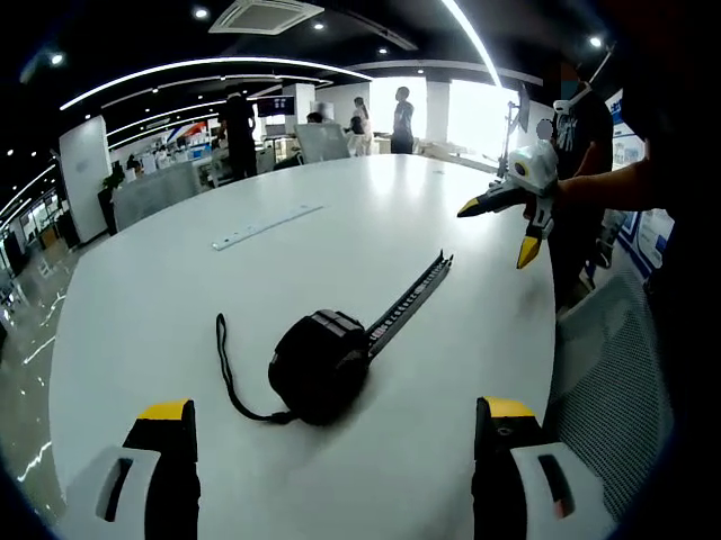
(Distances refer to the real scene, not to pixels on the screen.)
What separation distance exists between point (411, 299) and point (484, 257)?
217 mm

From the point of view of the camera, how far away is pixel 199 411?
180 mm

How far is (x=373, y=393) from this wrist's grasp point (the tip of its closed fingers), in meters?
0.10

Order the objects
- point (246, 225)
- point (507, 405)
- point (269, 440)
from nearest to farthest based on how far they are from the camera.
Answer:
point (507, 405), point (269, 440), point (246, 225)

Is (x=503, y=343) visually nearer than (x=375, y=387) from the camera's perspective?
No

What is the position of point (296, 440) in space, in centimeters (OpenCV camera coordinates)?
(-4.3, 13.2, 17.0)

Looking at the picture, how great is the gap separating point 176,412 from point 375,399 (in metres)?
0.17

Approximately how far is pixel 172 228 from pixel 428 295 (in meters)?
0.67

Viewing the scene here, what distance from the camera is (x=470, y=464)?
0.14 meters

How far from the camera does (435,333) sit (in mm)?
264

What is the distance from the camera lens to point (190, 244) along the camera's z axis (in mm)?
449

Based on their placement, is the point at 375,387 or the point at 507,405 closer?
the point at 507,405

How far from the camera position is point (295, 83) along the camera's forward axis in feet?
14.06

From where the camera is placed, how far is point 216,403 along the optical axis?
0.623 feet

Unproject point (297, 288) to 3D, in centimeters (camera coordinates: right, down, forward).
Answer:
(-6.9, 0.5, 32.9)

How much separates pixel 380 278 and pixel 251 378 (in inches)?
8.69

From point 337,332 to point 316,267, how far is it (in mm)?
222

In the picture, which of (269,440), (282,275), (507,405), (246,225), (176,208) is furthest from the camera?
(176,208)

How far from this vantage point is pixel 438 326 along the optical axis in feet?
0.89

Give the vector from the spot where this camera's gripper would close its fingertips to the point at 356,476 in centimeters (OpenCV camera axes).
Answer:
(0.3, 9.4, 3.0)

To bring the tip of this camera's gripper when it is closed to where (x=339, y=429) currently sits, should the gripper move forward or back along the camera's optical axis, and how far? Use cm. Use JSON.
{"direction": "forward", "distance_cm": 6.4}

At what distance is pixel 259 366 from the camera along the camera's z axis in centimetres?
22.9

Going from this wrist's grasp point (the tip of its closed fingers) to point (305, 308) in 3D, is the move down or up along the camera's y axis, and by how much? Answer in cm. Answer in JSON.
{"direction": "up", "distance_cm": 2.8}

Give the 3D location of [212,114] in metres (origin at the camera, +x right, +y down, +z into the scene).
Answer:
(-3.525, -4.456, 4.302)

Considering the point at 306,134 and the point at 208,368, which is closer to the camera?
the point at 208,368

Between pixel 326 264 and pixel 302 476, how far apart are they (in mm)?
295

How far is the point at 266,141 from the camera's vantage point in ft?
12.42
